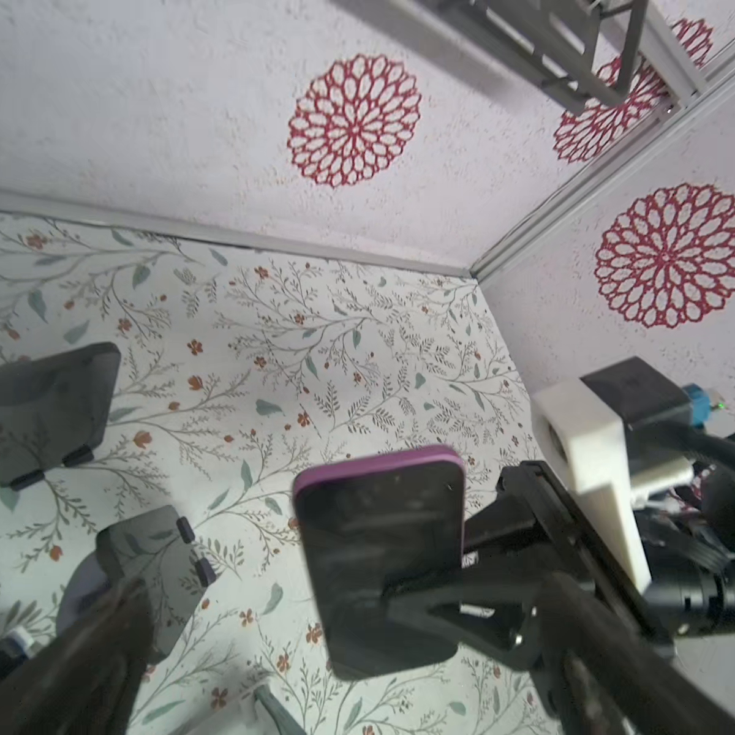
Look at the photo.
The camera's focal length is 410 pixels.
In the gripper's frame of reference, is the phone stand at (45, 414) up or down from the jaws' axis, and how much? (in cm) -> 5.4 cm down
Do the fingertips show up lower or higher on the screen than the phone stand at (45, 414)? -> lower
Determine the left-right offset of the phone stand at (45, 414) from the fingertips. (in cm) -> 18.7 cm to the left
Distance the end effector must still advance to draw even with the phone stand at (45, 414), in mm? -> 159 mm
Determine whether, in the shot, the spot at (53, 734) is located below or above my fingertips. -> below
